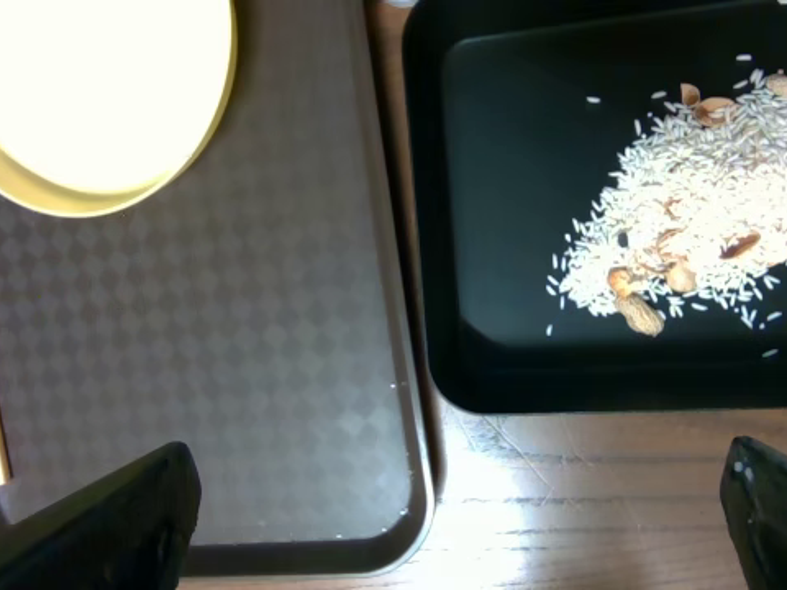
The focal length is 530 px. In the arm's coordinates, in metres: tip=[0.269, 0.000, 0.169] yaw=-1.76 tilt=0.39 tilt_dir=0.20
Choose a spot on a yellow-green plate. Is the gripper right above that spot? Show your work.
Yellow-green plate: at (81, 84)
Going straight down, the gripper lands at: (506, 336)
Gap right in the picture ≈ -0.235 m
Gap up in the picture ≈ 0.136 m
Picture right, in the arm's axes = (cos(yaw), sin(yaw)) = (cos(-1.76), sin(-1.76)) = (-0.188, -0.982)
Picture up, in the arm's axes = (-sin(yaw), cos(yaw)) = (0.982, -0.188)
Move = gap right · picture right + gap up · picture up = -0.235 · (-0.188, -0.982) + 0.136 · (0.982, -0.188) = (0.178, 0.205) m
Target = tip + move = (0.269, 0.000) + (0.178, 0.205) = (0.447, 0.205) m
Length of the move = √(0.178² + 0.205²) = 0.271 m
Lined up (within 0.02 m)? 0.271 ≥ 0.02, so no
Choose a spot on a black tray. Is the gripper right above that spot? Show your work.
Black tray: at (507, 59)
Going straight down, the gripper lands at: (506, 336)
Gap right in the picture ≈ -0.001 m
Gap up in the picture ≈ 0.136 m
Picture right, in the arm's axes = (cos(yaw), sin(yaw)) = (cos(-1.76), sin(-1.76)) = (-0.188, -0.982)
Picture up, in the arm's axes = (-sin(yaw), cos(yaw)) = (0.982, -0.188)
Move = gap right · picture right + gap up · picture up = -0.001 · (-0.188, -0.982) + 0.136 · (0.982, -0.188) = (0.134, -0.025) m
Target = tip + move = (0.269, 0.000) + (0.134, -0.025) = (0.403, -0.025) m
Length of the move = √(0.134² + (-0.025)²) = 0.136 m
Lined up (within 0.02 m)? 0.136 ≥ 0.02, so no
